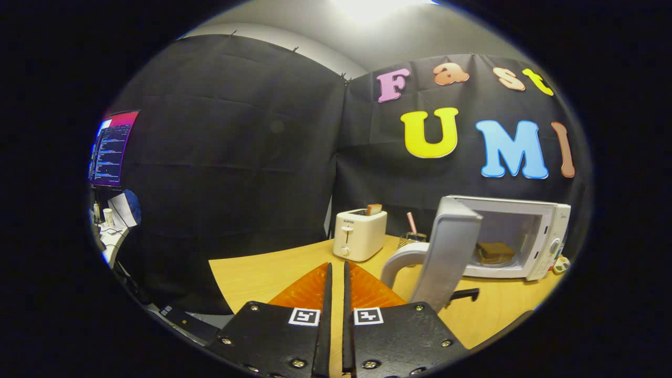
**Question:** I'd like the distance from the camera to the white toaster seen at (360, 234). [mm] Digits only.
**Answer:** 481

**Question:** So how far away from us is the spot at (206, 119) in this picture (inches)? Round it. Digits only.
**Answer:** 22

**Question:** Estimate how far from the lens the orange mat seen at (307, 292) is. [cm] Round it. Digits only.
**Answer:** 10

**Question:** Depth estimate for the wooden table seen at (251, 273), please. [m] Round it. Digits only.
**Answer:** 0.34

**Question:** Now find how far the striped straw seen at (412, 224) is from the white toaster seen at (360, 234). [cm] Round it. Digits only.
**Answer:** 23

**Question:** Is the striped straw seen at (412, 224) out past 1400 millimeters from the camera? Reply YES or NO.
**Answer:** NO

